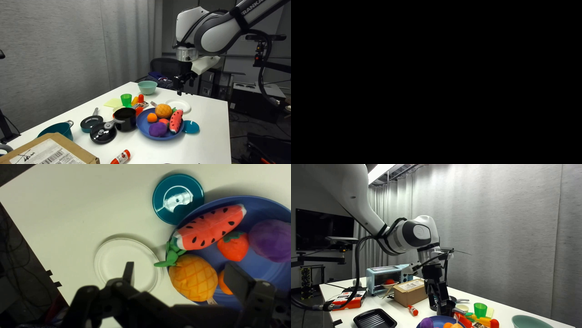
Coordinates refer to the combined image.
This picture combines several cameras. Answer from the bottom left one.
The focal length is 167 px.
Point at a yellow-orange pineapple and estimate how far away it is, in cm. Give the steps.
Location: (193, 278)
Edges: (166, 260), (214, 290)
Apparent size = √((214 - 166)² + (290 - 260)²) = 57 px
Physical size ≈ 10.7 cm
Depth = focal length × physical size / apparent size = 167 × 10.7 / 57 = 31.3 cm
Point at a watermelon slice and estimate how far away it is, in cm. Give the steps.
Location: (211, 226)
Edges: (176, 246), (244, 208)
Apparent size = √((244 - 176)² + (246 - 208)²) = 78 px
Physical size ≈ 13.1 cm
Depth = focal length × physical size / apparent size = 167 × 13.1 / 78 = 28.0 cm
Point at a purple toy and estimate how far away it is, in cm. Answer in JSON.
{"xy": [271, 240], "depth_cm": 25.8}
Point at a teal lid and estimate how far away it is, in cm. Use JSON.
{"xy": [178, 199], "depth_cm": 32.8}
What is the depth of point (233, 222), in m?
0.285
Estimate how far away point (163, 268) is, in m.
0.408
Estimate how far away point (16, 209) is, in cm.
42.6
